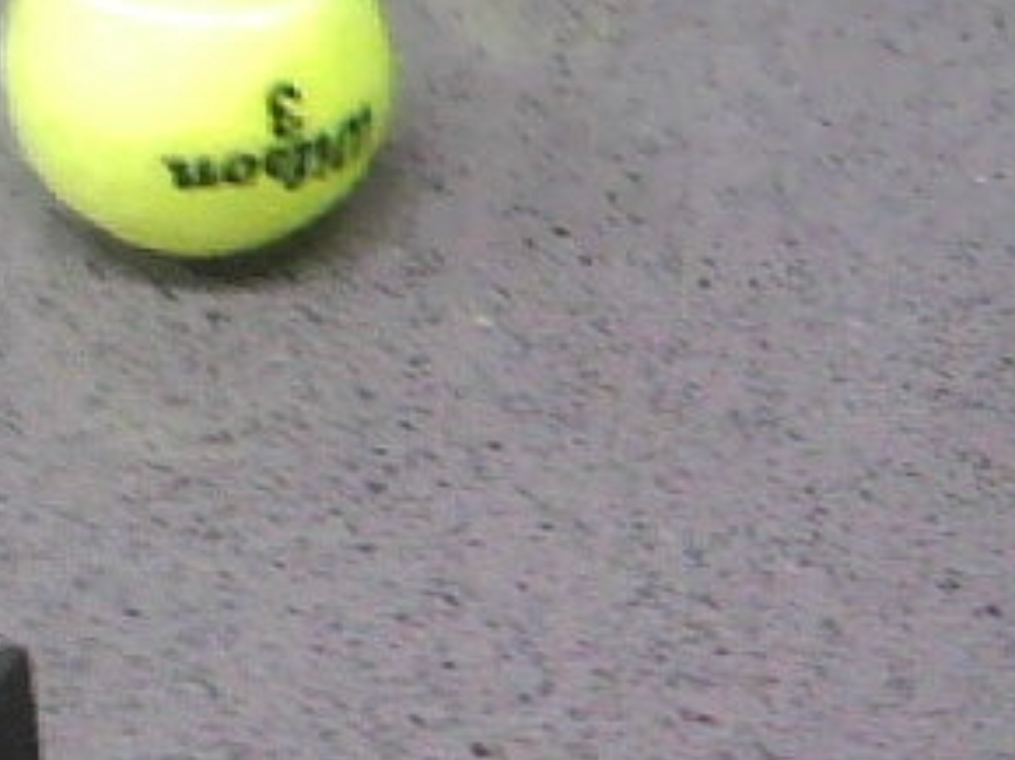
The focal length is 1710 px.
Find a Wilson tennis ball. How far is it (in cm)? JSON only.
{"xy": [197, 75], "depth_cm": 28.6}
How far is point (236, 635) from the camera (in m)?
0.280
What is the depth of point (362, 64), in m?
0.304
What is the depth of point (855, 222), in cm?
36.8
